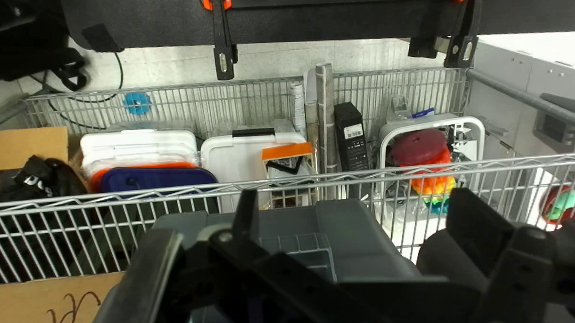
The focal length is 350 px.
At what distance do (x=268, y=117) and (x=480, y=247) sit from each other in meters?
1.04

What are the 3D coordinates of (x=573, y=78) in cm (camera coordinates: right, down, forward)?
(61.7, -17.9, 74.9)

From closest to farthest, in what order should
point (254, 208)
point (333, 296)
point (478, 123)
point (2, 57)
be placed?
1. point (333, 296)
2. point (254, 208)
3. point (2, 57)
4. point (478, 123)

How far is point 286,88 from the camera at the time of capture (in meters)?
1.11

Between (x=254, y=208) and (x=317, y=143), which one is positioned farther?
(x=317, y=143)

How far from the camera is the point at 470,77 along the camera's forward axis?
3.536ft

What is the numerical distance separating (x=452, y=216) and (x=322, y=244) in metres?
0.19

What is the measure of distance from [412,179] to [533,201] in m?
0.55

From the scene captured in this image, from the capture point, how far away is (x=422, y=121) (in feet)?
3.42

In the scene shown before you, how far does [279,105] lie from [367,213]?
682 mm

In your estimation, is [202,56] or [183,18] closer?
[183,18]

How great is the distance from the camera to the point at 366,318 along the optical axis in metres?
0.07

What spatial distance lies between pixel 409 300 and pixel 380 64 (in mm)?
1122

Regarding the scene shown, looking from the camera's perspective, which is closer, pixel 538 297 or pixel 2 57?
pixel 538 297

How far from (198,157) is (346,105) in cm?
46.5

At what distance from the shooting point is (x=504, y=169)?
21.51 inches

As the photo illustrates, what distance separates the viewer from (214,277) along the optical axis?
114 mm

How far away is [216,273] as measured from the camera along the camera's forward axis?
0.11 meters

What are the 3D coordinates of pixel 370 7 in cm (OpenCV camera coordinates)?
(9.1, -16.8, 38.3)

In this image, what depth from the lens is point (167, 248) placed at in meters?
0.11

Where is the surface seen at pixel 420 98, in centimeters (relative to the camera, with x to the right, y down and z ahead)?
(43.9, -21.0, 115.3)

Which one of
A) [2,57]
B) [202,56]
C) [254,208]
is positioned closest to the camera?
[254,208]

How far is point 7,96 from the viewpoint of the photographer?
999mm
